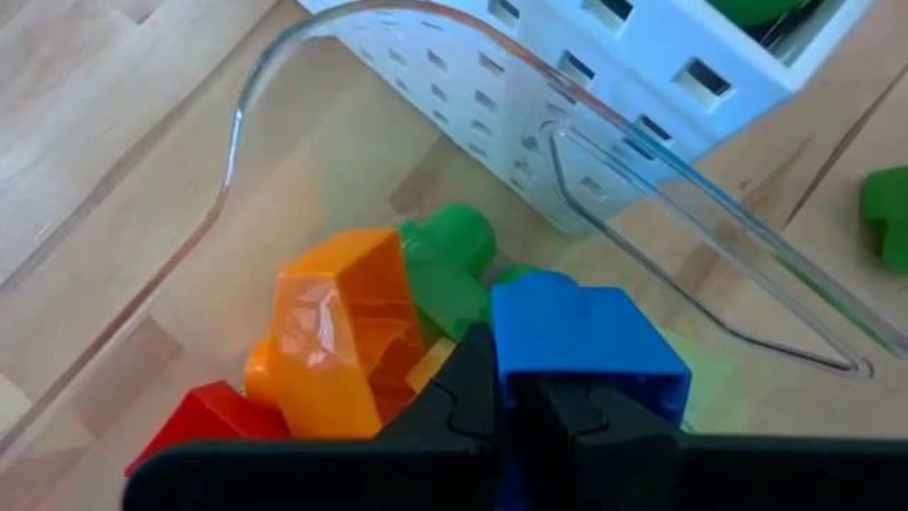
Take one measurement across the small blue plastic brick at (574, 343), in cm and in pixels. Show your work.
Actual size ≈ 3.3 cm
Opposite edges: (495, 332), (680, 358)
Apparent size = sqrt((680 - 495)^2 + (358 - 332)^2) = 187 px
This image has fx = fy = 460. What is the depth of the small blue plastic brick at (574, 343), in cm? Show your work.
Depth = focal length * actual size / apparent size = 460 * 3.3 / 187 = 8.1 cm
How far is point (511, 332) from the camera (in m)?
0.09
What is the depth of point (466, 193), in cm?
18.8
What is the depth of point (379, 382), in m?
0.12
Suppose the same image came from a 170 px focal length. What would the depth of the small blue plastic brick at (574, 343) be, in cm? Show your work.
Depth = focal length * actual size / apparent size = 170 * 3.3 / 187 = 3.0 cm
